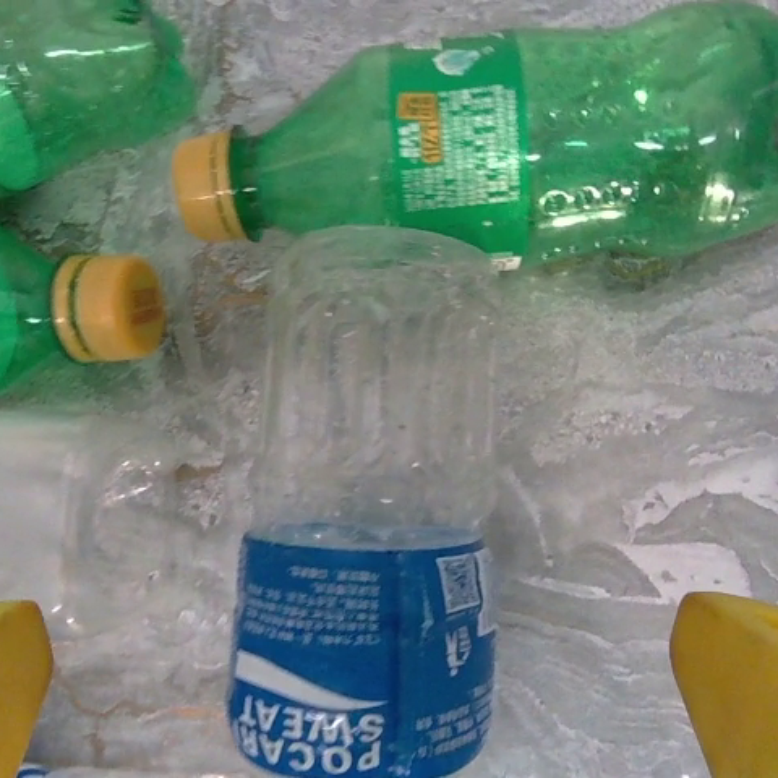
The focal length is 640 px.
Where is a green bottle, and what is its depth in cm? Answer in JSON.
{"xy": [538, 146], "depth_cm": 14.3}
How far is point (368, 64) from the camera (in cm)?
15.4
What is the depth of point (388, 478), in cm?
13.3
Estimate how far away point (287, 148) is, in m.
0.17
